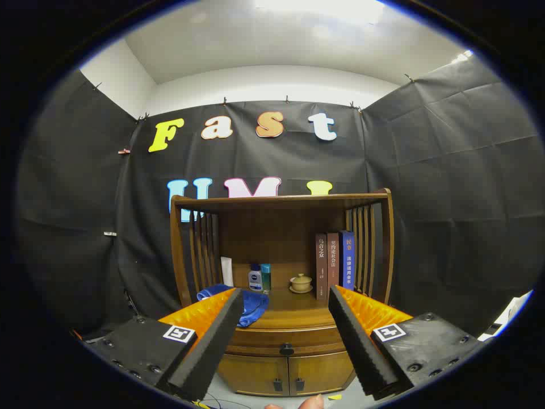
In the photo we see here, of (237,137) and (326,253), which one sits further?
(237,137)

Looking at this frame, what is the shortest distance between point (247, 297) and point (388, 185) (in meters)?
1.11

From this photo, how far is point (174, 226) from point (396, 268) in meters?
1.17

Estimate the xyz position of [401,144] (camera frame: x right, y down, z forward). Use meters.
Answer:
(0.860, -0.489, 0.982)

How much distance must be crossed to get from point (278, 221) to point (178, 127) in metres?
1.27

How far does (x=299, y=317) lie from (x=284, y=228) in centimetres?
40.6

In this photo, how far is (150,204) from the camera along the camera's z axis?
1079mm

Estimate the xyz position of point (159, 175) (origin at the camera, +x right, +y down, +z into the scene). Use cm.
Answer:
(-80.7, -24.5, 114.0)

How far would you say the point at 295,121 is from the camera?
137.8 cm

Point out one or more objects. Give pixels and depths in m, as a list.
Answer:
- small dark knob [286,349]: 0.347 m
- small lidded cup [301,282]: 0.619 m
- teal box [265,277]: 0.646 m
- blue cloth [254,307]: 0.446 m
- wooden cabinet [283,318]: 0.439 m

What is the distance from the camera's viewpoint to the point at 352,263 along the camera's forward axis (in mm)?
537

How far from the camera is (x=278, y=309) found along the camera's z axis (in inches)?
19.73

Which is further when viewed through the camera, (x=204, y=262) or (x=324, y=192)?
(x=324, y=192)

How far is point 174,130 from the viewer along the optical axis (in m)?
1.27

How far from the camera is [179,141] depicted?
1.24 metres

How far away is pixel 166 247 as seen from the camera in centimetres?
104.5

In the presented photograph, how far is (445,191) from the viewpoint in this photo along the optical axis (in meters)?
0.63

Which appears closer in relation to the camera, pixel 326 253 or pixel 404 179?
pixel 326 253
